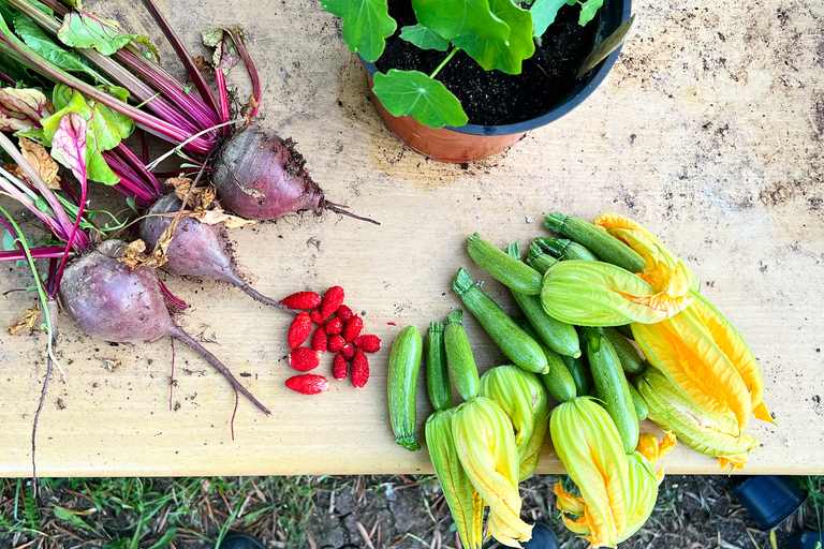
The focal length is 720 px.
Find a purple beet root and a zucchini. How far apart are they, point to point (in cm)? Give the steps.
Purple beet root: at (126, 305), depth ~ 49.0 cm
Zucchini: at (405, 385), depth ~ 51.5 cm
Offset across the image ~ 19.8 cm
Depth offset = 51.5 - 49.0 = 2.5 cm
Total distance = sqrt(offset across the image**2 + depth offset**2) = sqrt(19.8**2 + 2.5**2) = 20.0 cm
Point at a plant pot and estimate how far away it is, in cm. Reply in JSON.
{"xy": [769, 499], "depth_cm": 66.9}
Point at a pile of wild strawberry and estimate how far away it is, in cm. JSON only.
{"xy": [326, 339], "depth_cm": 52.8}
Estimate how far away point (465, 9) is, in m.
0.399
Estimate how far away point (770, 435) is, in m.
0.552
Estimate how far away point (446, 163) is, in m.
0.550
